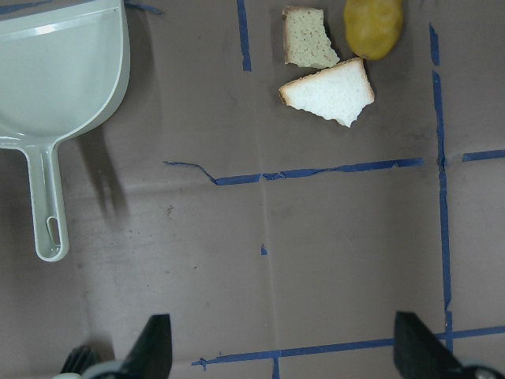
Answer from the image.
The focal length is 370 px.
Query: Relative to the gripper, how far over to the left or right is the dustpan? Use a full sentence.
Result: Centering the tool tip on the dustpan calls for a sideways translation of 24.5 cm left.
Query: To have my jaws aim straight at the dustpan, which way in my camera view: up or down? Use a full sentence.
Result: Per the wrist feed, pointing the jaws at the dustpan needs a move up.
